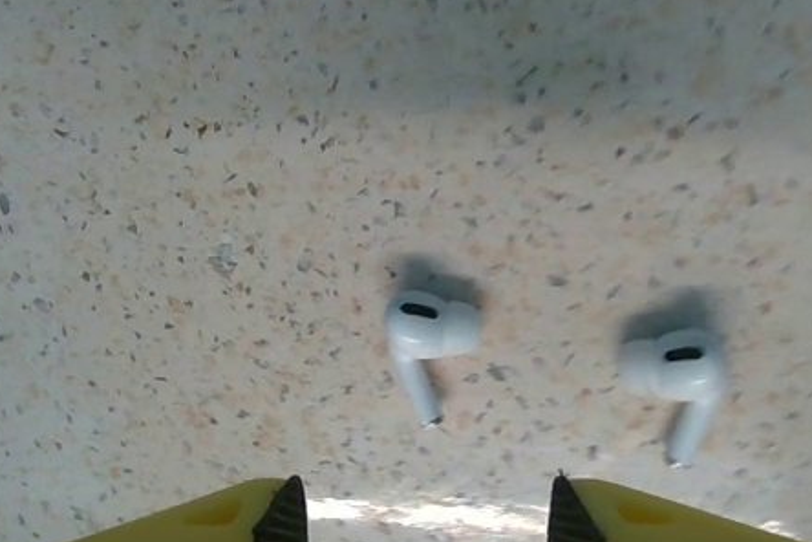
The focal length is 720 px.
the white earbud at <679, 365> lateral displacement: Right: 53mm
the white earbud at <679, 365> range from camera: 147mm
